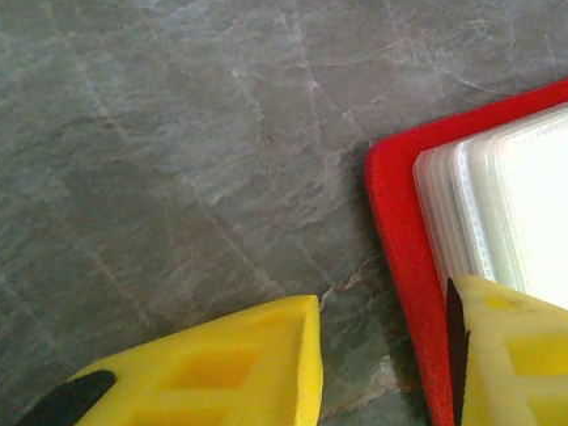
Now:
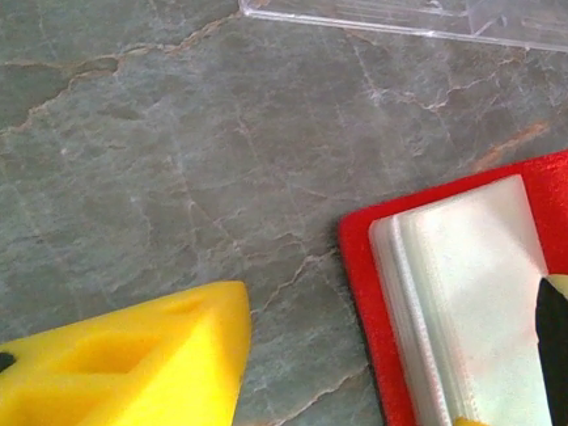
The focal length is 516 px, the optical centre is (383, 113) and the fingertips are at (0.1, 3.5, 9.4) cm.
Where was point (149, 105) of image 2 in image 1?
out of view
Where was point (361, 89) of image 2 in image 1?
out of view
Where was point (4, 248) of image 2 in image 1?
[59, 132]
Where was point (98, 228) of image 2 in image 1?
[190, 112]
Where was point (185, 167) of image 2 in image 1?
[304, 32]
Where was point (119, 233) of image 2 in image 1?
[219, 121]
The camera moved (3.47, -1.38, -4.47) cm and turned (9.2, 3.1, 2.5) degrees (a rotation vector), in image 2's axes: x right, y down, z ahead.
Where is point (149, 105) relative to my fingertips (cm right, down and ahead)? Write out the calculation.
In image 1: out of view, so can't triangulate
Estimated depth ≈ 14.3 cm
Right of the camera = (x - centre x) * depth / focal length = (149 - 383) * 14.3 / 516 = -6.5 cm
Down from the camera = (y - centre y) * depth / focal length = (105 - 113) * 14.3 / 516 = -0.2 cm
From the fingertips = (right, down, depth) - fingertips = (-6.5, -0.2, 14.3) - (0.1, 3.5, 9.4) = (-6.6, -3.7, 4.9) cm
If I closed now, would that point be between the fingertips? no
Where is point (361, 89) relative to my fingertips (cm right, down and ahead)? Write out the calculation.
In image 1: out of view, so can't triangulate
Estimated depth ≈ 18.3 cm
Right of the camera = (x - centre x) * depth / focal length = (361 - 383) * 18.3 / 516 = -0.8 cm
Down from the camera = (y - centre y) * depth / focal length = (89 - 113) * 18.3 / 516 = -0.9 cm
From the fingertips = (right, down, depth) - fingertips = (-0.8, -0.9, 18.3) - (0.1, 3.5, 9.4) = (-0.9, -4.4, 8.9) cm
If I closed now, would that point be between the fingertips? no
